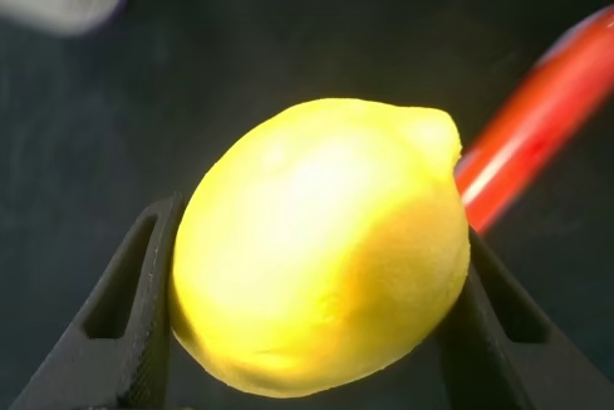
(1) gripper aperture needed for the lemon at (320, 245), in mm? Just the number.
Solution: 63
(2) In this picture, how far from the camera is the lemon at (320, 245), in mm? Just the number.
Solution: 71
